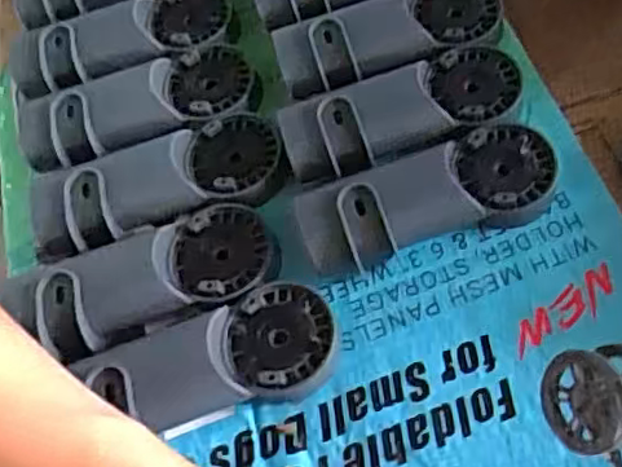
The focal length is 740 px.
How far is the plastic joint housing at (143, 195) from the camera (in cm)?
49.3
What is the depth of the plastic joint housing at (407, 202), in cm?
46.4
